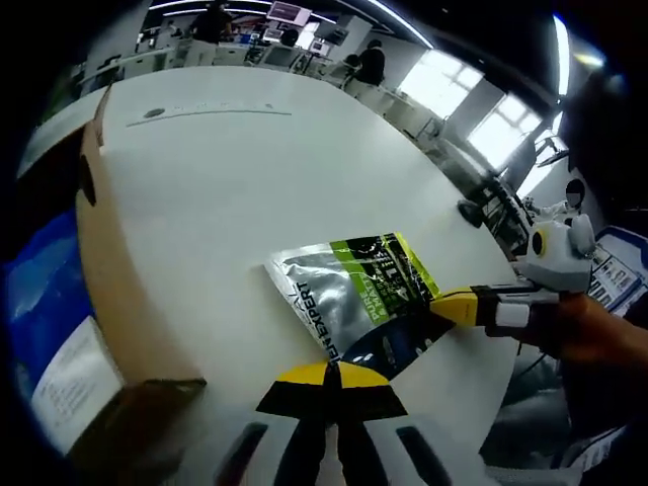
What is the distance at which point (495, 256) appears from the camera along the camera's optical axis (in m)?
0.398

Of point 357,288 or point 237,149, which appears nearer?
point 357,288

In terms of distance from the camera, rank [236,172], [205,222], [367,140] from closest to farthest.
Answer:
[205,222] < [236,172] < [367,140]

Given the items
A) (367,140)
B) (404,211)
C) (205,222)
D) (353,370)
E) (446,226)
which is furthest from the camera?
(367,140)

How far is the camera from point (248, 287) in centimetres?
13.2

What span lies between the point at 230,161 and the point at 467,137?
4.300 meters

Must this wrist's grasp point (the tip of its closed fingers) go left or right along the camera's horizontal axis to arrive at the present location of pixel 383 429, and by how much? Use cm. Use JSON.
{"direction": "right", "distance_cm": 1.9}

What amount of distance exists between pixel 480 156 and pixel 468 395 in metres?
4.167

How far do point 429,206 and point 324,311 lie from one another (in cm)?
29.5

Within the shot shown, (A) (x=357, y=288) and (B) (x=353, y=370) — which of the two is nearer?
(B) (x=353, y=370)

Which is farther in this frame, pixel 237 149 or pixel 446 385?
pixel 237 149

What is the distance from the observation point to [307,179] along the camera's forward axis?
220 mm

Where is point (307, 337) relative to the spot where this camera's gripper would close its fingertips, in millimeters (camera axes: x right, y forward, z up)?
(-15, 7, 3)

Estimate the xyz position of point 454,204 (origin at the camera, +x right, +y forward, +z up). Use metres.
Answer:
(0.276, 0.420, 0.138)

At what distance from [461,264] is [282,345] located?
276 millimetres

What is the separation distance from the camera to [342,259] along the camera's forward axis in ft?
0.549

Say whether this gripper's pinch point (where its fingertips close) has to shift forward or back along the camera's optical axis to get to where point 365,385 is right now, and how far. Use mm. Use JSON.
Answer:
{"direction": "back", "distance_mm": 42}

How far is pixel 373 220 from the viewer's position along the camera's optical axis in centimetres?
23.1

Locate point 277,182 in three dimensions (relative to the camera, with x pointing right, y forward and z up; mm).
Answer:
(-56, 198, 81)

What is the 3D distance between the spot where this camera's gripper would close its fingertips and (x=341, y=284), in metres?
0.045

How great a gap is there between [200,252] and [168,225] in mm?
40

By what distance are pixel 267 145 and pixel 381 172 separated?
18.1cm

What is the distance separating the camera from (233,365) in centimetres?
10.3

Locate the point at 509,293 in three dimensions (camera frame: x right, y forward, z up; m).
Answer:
(0.160, 0.145, -0.027)

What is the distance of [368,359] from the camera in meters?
0.127

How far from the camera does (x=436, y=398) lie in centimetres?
14.4

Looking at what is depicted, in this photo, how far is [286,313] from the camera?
0.441ft
